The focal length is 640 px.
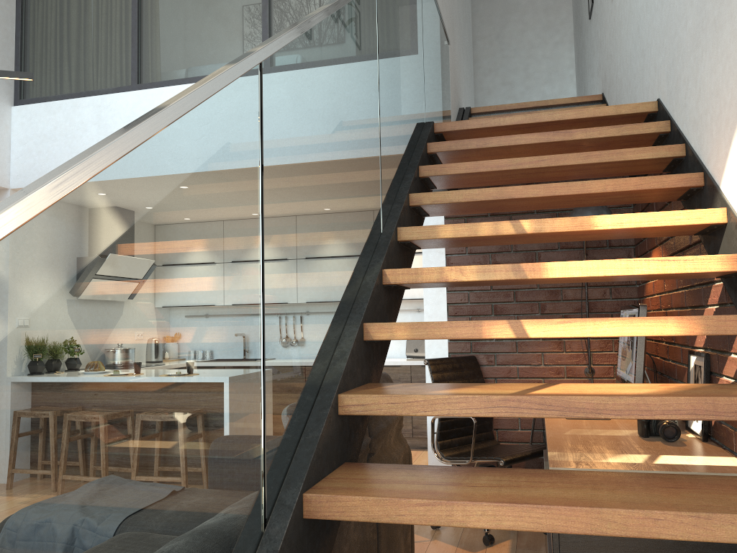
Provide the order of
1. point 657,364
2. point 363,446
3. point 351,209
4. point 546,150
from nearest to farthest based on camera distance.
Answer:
point 351,209, point 363,446, point 546,150, point 657,364

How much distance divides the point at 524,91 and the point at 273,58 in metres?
7.59

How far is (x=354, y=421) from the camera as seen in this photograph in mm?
1703

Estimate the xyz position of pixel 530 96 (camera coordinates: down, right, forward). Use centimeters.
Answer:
(-235, 211, 833)

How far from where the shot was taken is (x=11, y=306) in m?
0.66

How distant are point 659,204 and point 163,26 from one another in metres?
3.98

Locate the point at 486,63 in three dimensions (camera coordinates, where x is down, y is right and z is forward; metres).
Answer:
(-2.83, 1.57, 8.51)

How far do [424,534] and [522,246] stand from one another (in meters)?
1.90

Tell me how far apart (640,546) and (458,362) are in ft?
7.09

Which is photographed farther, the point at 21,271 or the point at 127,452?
the point at 127,452

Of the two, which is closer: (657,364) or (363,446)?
(363,446)

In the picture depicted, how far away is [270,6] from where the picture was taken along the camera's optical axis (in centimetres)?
486

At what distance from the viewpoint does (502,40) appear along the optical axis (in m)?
8.47

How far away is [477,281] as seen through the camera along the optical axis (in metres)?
2.05

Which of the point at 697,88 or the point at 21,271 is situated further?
the point at 697,88

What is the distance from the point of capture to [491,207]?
8.73ft

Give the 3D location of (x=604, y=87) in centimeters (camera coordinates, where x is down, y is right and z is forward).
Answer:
(-154, 193, 521)

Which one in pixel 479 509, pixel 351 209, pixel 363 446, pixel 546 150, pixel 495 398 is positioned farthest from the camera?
pixel 546 150

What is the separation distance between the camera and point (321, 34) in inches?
67.0

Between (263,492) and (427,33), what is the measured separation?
3.00 metres

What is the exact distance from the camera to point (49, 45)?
536 centimetres

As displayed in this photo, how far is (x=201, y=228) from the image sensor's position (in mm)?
1044

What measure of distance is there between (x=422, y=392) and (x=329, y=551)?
423mm
